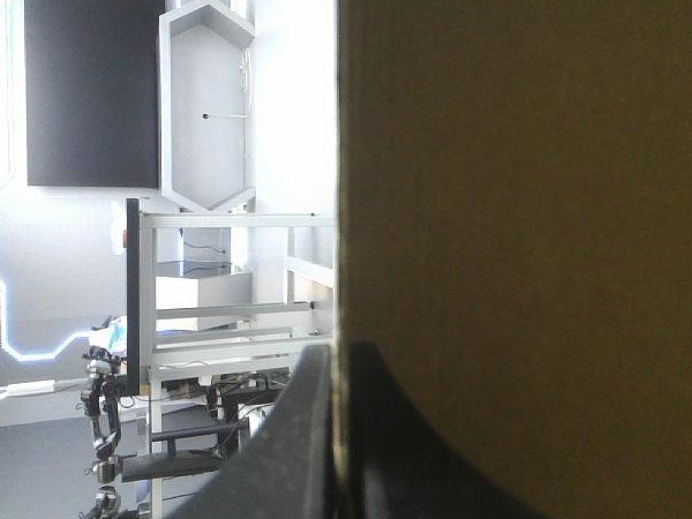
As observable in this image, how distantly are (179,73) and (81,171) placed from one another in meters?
1.255

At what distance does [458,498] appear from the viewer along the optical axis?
0.219ft

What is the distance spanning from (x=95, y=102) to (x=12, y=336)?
2095 mm

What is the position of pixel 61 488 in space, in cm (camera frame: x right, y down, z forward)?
(-186.6, 150.2, 382.0)

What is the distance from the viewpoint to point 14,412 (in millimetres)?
4493

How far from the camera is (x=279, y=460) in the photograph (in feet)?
0.252

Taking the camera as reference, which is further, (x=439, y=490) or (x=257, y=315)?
(x=257, y=315)

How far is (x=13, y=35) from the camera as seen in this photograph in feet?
15.409

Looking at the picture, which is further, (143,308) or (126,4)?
(126,4)

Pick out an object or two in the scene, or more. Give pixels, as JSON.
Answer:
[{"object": "board", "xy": [525, 217]}]

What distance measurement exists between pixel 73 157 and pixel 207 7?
1794 millimetres

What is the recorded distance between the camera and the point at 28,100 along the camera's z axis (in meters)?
4.813

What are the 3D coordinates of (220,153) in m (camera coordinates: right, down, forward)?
(-1.204, -1.018, 5.436)

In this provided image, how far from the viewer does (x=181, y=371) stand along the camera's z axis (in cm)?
247.0

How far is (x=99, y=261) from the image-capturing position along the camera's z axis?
15.981 feet

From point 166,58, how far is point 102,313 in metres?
2.322

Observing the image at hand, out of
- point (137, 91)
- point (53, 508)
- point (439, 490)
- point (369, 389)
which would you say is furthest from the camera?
point (137, 91)

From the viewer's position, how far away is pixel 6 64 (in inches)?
186.34
